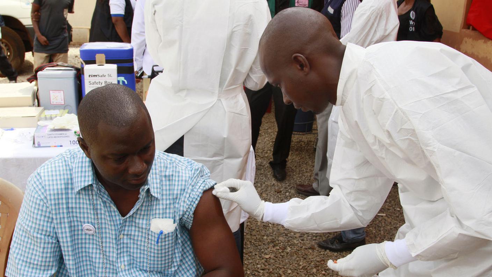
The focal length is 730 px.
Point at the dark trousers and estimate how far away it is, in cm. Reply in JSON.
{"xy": [280, 118], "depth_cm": 479.8}
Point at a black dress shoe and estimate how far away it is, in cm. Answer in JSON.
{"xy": [339, 244], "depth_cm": 395.2}
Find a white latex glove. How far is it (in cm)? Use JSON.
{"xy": [363, 262], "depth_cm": 262.7}
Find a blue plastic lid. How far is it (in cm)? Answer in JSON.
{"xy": [107, 50], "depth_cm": 362.4}
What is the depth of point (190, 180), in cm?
261.4
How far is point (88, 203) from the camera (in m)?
2.55
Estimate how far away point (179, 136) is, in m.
3.32
